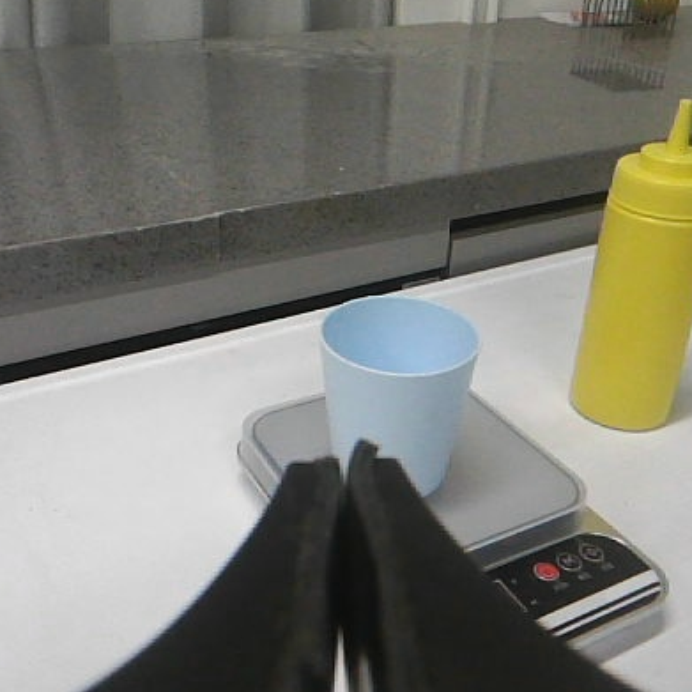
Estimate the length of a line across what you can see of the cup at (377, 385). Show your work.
Physical span ≈ 6.6 cm
Opposite edges: (324, 373), (463, 406)
Apparent span = √((463 - 324)² + (406 - 373)²) = 143 px
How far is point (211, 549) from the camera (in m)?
0.45
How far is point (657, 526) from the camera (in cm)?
47.6
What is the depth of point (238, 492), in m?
0.49
